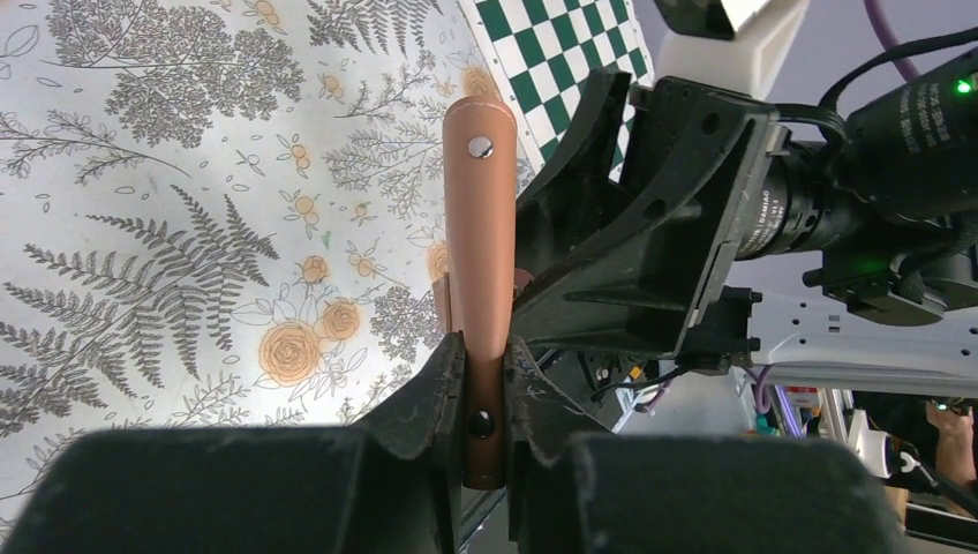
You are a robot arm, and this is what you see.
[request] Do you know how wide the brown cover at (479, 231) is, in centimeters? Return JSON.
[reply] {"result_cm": 1.7}
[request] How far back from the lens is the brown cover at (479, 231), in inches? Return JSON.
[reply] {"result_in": 5.1}
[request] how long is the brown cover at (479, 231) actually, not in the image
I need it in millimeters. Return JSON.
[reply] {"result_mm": 103}
